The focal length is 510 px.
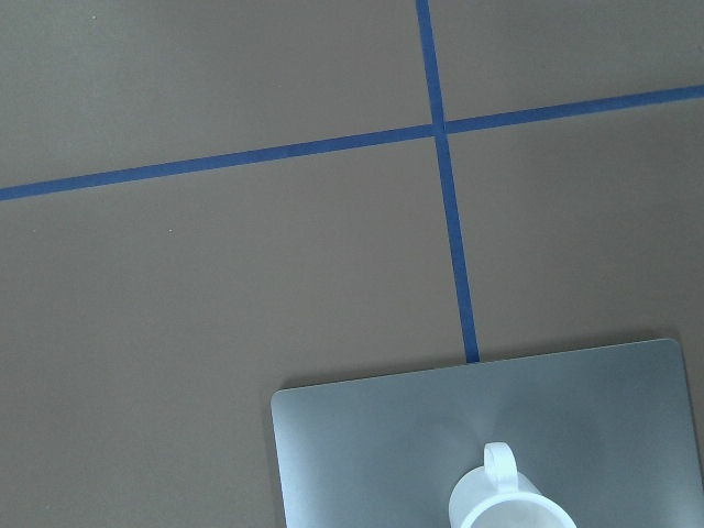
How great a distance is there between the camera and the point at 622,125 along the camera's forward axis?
0.390 metres

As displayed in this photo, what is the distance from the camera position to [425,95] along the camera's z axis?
0.400 meters

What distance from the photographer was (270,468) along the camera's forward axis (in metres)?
0.396

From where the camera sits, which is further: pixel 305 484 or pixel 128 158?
pixel 128 158

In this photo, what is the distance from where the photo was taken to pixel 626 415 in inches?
14.76

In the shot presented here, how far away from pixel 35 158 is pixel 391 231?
296 millimetres

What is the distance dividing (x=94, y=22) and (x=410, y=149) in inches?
11.03

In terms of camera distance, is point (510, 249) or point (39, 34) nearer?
point (510, 249)

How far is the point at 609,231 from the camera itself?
0.388m

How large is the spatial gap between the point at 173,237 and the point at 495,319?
0.261 metres

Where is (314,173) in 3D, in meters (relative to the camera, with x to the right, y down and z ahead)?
(-0.030, -0.073, 0.403)

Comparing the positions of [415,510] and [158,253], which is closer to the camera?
[415,510]

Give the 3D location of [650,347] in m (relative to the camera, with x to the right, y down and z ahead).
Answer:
(0.220, 0.060, 0.376)

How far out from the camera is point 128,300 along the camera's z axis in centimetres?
40.7

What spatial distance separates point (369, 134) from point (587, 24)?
0.621ft

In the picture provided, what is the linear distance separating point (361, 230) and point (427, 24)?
170mm

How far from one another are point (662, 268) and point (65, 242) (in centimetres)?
46.7

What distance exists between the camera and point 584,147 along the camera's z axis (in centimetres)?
39.2

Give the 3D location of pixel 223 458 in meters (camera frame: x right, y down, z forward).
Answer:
(-0.100, 0.150, 0.398)

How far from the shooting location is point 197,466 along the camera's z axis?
1.309 feet

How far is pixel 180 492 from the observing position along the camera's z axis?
0.399 meters
